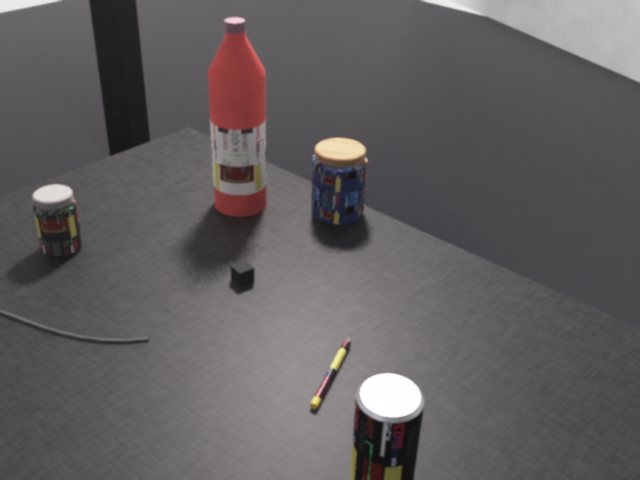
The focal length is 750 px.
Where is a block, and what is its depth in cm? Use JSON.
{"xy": [242, 273], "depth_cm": 106.6}
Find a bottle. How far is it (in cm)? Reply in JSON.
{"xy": [238, 124], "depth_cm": 115.7}
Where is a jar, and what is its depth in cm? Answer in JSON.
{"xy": [57, 220], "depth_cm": 108.9}
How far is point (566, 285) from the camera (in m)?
2.65
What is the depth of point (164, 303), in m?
1.04
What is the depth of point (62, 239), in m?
1.11
